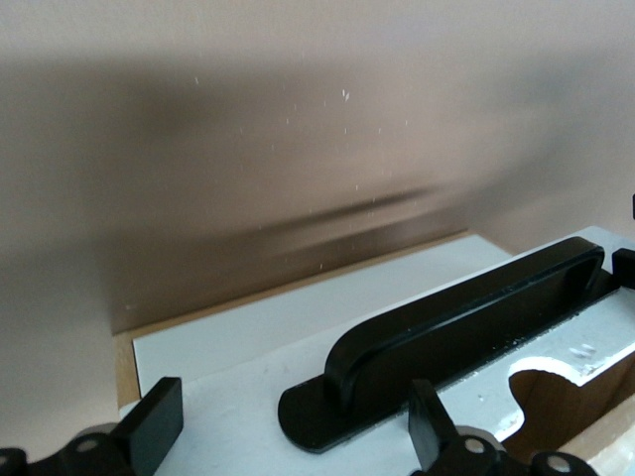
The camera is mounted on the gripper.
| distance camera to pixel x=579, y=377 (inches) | 7 |
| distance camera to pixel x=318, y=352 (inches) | 7 |
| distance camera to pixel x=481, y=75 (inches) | 13 |
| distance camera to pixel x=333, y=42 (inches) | 10 |
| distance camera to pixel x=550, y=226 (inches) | 20 |
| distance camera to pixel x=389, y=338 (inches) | 6 |
